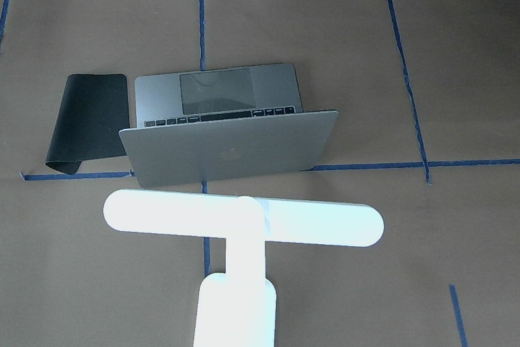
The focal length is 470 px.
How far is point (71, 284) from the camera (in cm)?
75.1
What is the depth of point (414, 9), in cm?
100.9
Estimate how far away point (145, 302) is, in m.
0.747
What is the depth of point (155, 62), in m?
0.922
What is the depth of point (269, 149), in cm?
73.4
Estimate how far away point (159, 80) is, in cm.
89.0
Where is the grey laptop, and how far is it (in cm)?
(221, 126), 65.2 cm
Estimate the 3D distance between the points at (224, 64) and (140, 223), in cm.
50.7
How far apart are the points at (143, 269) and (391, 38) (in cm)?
65.4
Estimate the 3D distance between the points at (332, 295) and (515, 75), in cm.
58.1
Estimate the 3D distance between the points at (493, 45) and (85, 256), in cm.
88.2
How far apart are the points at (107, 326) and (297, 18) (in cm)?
66.4
